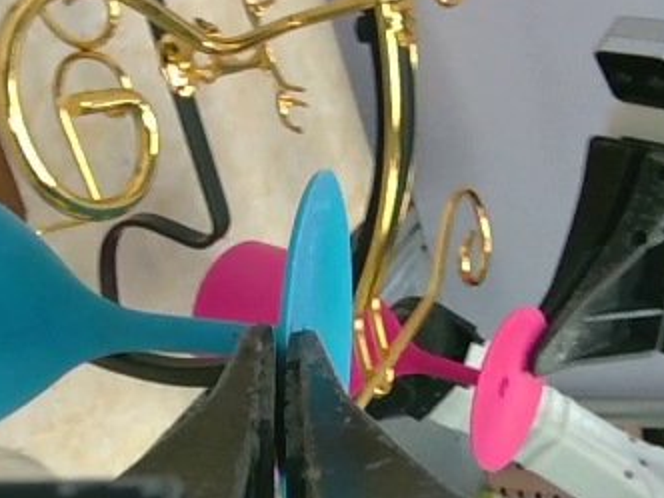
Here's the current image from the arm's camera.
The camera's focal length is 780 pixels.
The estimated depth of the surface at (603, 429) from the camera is 61.6 centimetres.
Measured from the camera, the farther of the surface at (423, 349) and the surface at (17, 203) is the surface at (423, 349).
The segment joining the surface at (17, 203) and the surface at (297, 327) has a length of 34.2 centimetres.
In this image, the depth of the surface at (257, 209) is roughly 66.0 centimetres.
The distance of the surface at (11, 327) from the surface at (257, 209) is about 51.8 centimetres.
